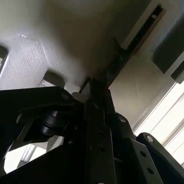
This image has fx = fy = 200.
Input: Give me the range from the camera to the ram at (146, 29). Give it in meters. Answer in a sentence.
Output: From the lens, the ram at (146, 29) is about 0.122 meters away.
Input: Point (89, 111) further away than point (65, 12)? True or false?
Output: false
Input: For this image, determine the depth of point (122, 19). Give it in meters. Answer in a sentence.
Output: In camera coordinates, point (122, 19) has a depth of 0.140 meters.
Input: What's the spatial distance between the ram at (146, 29) and point (65, 12), in meters? Answer in a sentence.
Output: A string stretched from the ram at (146, 29) to point (65, 12) would measure 0.054 meters.
Input: Find the depth of point (50, 175). Give it in meters. Answer in a sentence.
Output: Seen from the camera, point (50, 175) lies at a depth of 0.068 meters.
Input: What's the depth of point (47, 162) in this frame, in meters? Answer in a sentence.
Output: From where the picture was taken, point (47, 162) is about 0.073 meters away.
Input: Find the distance between point (43, 8) and the camera. Give it in meters. Answer in a sentence.
Output: Point (43, 8) sits 0.133 meters from the camera.
